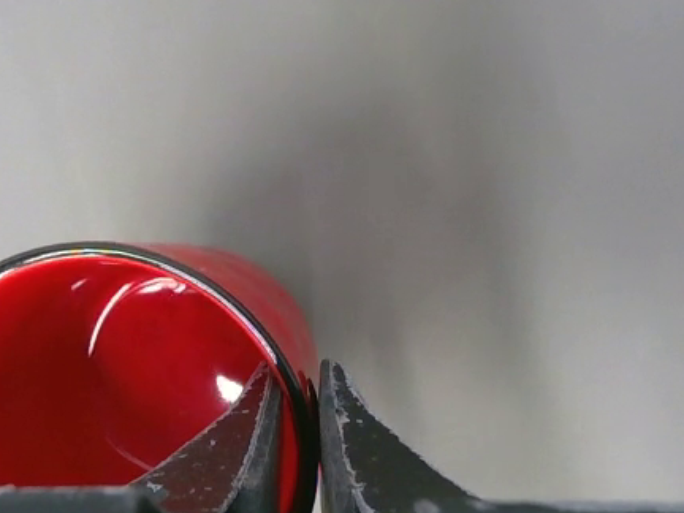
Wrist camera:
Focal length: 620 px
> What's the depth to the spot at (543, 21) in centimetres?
16.4
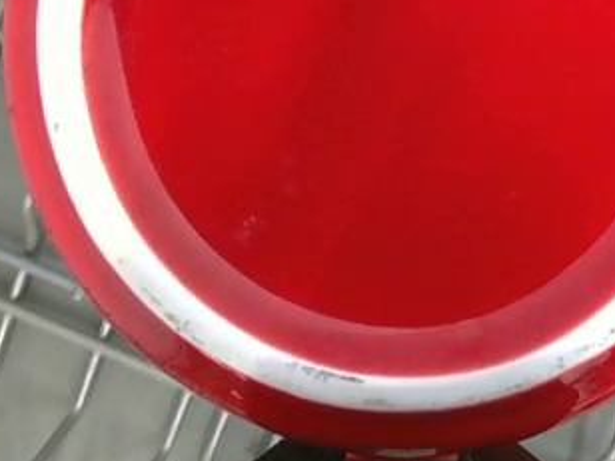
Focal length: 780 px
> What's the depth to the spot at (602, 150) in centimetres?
9.4
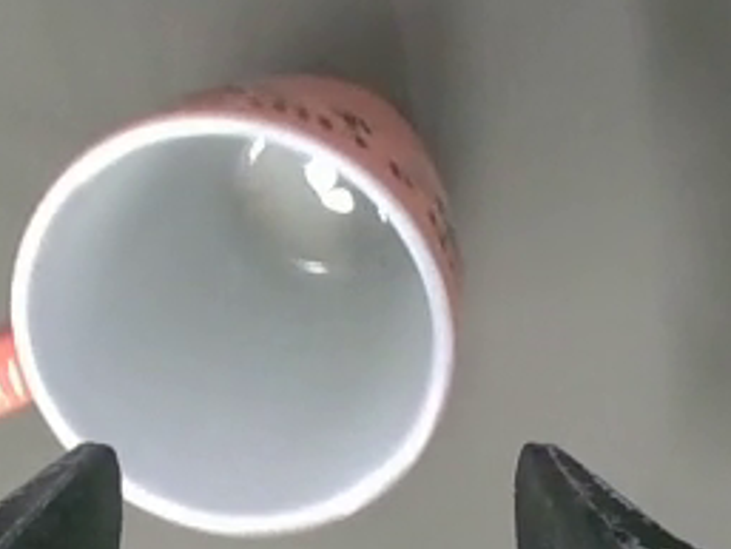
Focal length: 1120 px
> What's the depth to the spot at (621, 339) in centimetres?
25.2
